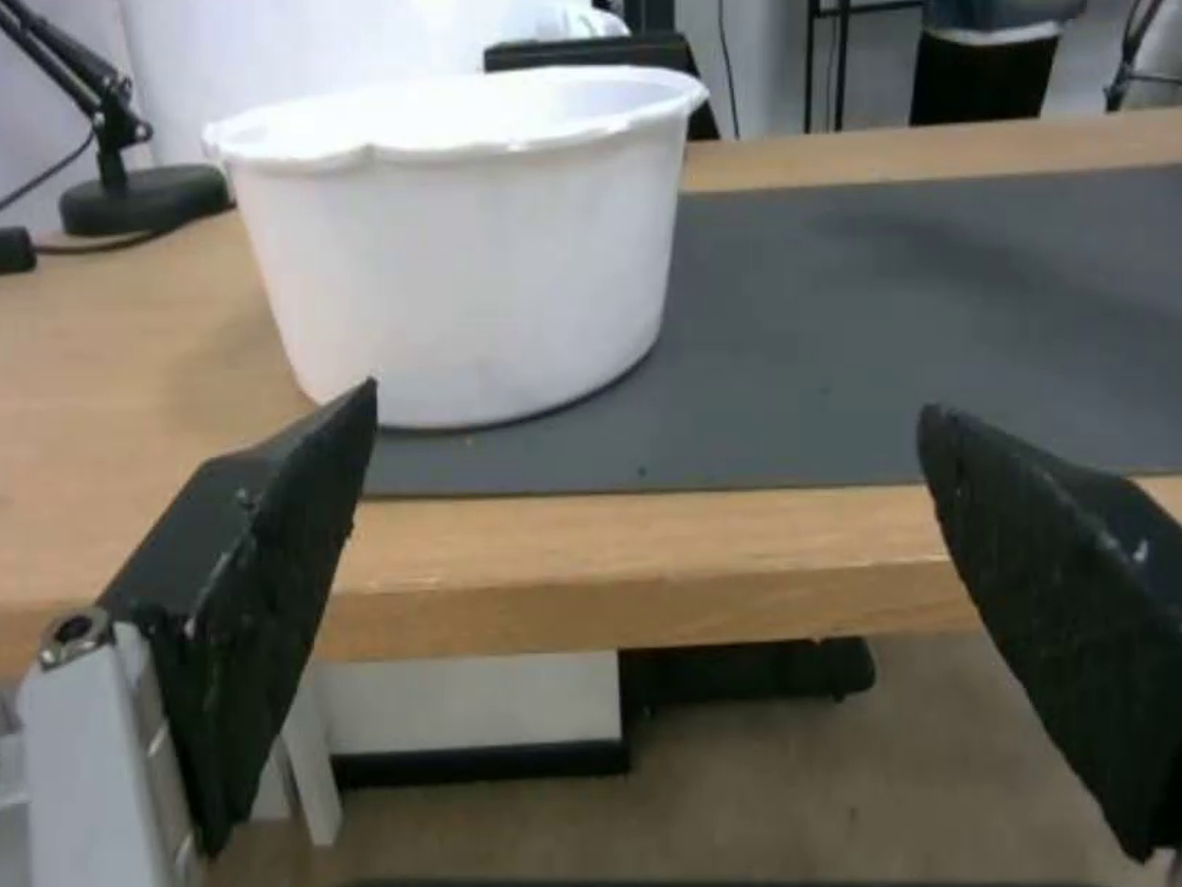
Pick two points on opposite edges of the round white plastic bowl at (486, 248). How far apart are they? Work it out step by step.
Real size ≈ 18.1 cm
Edge pixels: (261, 272), (672, 229)
Apparent size = sqrt((672 - 261)^2 + (272 - 229)^2) = 413 px
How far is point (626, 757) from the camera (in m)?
1.145
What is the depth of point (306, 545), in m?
0.103
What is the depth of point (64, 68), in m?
0.644
